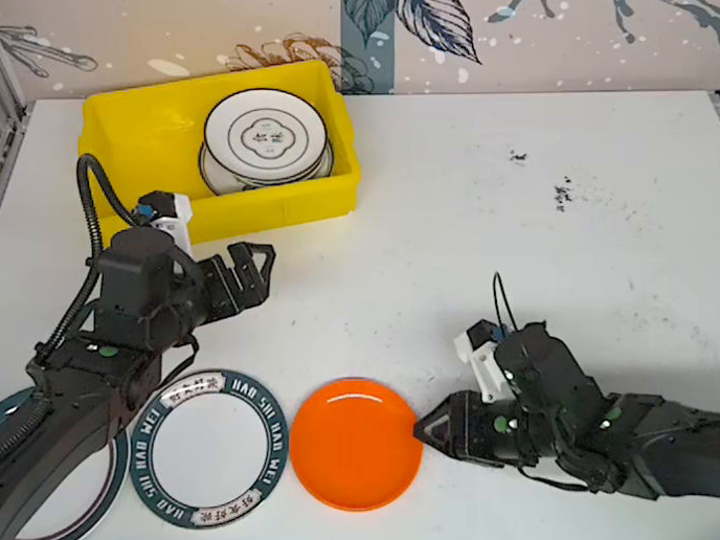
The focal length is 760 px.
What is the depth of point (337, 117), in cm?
111.7
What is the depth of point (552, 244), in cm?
108.4
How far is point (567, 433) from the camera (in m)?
0.689
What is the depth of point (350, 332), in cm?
97.9
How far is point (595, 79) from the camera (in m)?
1.271
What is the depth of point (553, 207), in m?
1.114
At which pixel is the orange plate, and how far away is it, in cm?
(350, 450), 86.7 cm
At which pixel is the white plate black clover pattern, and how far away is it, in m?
(260, 133), 1.129 m
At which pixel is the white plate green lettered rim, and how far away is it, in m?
(212, 434), 0.890 m
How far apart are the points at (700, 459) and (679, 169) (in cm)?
68.0
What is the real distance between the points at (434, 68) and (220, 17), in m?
0.358
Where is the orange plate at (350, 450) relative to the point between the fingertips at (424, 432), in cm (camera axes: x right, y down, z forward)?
-8.4, 2.2, 0.6
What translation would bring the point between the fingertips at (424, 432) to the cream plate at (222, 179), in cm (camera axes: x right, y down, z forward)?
-26.5, -28.3, 24.6
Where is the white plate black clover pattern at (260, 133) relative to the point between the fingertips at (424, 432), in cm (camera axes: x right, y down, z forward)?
-21.3, -35.1, 26.9
